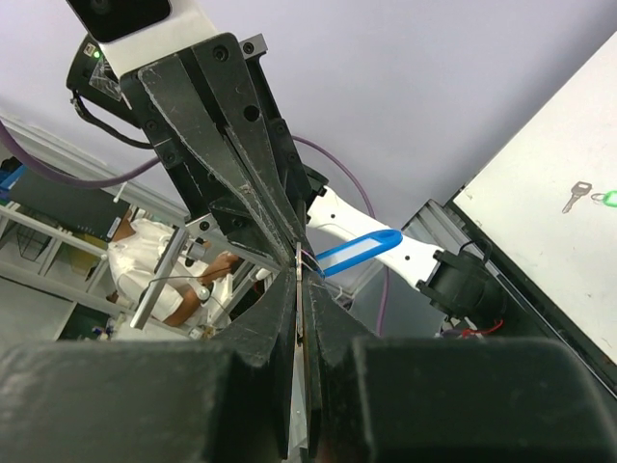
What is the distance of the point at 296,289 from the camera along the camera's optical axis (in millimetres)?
135

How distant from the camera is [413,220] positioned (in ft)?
2.72

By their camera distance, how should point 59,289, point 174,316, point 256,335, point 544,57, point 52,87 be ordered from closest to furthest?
point 256,335
point 52,87
point 544,57
point 174,316
point 59,289

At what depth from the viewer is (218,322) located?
1.49 metres

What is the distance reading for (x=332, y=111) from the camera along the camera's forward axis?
0.68m

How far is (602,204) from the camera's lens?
0.52m

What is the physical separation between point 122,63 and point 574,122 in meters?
0.69

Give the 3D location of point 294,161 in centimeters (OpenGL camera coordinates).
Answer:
(-0.7, 4.1, -22.6)

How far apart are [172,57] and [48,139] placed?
565mm

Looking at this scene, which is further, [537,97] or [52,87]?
[537,97]

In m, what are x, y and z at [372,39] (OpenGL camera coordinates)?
(0.110, 0.317, -0.626)

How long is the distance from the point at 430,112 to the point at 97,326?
295.0cm

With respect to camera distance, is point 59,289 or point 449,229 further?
point 59,289

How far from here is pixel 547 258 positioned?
21.63 inches

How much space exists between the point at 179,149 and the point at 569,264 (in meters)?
0.54

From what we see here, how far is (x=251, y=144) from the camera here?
0.18 metres

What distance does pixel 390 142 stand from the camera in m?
0.73
